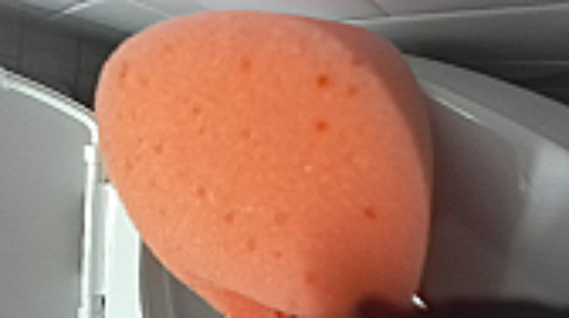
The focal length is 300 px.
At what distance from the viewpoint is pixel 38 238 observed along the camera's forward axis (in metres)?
0.306

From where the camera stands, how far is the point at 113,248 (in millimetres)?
314

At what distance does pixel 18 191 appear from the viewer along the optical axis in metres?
0.295

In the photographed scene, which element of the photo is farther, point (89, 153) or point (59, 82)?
point (59, 82)

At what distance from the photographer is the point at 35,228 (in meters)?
0.304

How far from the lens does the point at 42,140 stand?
0.991ft

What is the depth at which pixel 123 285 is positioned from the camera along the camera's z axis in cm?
30.7

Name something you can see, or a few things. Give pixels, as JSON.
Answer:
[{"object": "sponge", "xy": [262, 160]}]

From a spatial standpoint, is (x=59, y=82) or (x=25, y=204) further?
(x=59, y=82)

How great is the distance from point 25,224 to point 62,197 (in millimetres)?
40

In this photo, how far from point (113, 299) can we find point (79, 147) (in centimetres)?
16.9

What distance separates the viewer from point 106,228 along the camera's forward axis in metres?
0.318

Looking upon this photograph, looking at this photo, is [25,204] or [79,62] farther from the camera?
[79,62]

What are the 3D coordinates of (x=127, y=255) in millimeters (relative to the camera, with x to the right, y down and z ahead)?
(-154, 97, 304)

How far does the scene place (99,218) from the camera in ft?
1.043

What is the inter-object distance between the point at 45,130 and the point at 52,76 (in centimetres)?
24.4

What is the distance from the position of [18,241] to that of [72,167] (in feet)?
0.289

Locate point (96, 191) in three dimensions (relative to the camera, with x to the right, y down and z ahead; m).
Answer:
(-0.194, 0.032, 0.317)
